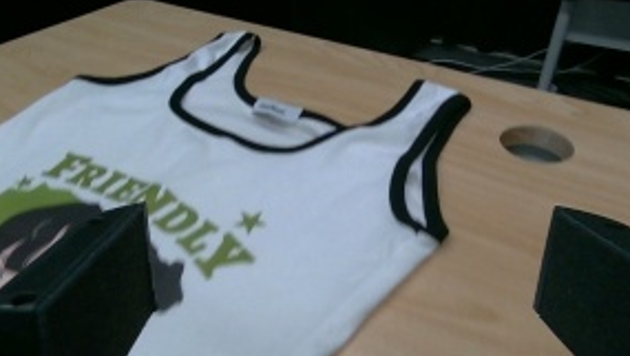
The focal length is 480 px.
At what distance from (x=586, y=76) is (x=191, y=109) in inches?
77.42

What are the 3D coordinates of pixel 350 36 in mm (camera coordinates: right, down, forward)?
(114, -460, 1588)

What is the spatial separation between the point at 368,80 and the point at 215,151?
16.6 cm

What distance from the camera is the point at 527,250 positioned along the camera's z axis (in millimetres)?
267

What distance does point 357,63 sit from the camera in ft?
1.541

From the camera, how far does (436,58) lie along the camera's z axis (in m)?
2.103

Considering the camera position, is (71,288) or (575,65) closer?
(71,288)

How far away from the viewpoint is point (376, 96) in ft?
1.360

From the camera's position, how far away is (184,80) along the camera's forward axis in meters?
0.425

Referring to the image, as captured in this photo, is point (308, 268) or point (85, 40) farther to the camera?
point (85, 40)

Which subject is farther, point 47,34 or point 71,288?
point 47,34

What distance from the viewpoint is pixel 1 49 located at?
0.524m

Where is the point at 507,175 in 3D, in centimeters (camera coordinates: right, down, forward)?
(12.7, -0.1, 32.2)

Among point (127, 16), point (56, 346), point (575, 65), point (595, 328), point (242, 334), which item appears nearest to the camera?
point (56, 346)

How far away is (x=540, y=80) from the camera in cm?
175.4

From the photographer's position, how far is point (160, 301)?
238 mm

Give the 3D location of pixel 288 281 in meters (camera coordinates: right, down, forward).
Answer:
(-0.014, 0.054, 0.247)

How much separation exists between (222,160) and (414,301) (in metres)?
0.166

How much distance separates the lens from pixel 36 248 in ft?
0.885

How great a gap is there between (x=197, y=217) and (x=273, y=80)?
0.193 meters

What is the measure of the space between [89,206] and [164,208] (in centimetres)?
5.0

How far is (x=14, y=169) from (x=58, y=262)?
1.040 feet

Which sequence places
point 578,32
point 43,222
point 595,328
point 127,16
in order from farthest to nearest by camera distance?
point 578,32 → point 127,16 → point 43,222 → point 595,328
